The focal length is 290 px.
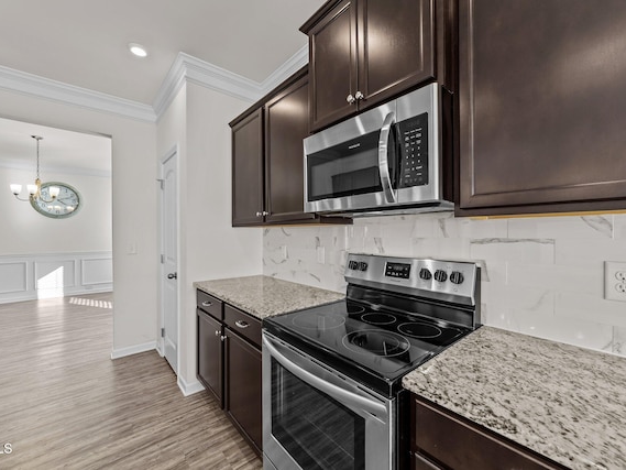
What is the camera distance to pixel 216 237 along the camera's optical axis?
2.55 m

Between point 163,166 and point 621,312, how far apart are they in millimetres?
3545

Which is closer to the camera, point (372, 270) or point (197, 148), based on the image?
point (372, 270)

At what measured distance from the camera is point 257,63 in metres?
2.37

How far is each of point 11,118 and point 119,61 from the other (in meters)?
1.18

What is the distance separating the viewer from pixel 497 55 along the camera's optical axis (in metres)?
0.88

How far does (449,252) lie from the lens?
134 centimetres

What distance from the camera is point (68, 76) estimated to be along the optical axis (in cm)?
265

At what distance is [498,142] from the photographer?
0.88m

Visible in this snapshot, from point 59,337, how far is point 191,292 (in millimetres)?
2732

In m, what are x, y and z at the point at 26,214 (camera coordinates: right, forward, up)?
(-5.66, 6.00, 0.42)

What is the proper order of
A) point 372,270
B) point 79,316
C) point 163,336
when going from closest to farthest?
point 372,270 → point 163,336 → point 79,316

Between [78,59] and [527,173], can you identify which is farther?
[78,59]

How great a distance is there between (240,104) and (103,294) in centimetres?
598

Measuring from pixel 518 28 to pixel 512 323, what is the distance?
1046mm

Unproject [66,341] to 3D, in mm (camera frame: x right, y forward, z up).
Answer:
(-2980, 3641, -1296)

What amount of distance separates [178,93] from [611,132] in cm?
284

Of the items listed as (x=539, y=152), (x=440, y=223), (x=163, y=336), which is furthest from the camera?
(x=163, y=336)

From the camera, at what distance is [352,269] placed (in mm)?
1741

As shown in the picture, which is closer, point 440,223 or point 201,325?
point 440,223

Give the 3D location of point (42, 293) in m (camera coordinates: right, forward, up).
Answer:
(-5.45, 6.08, -1.18)

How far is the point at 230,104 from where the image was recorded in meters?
2.64

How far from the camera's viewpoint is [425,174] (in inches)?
39.6
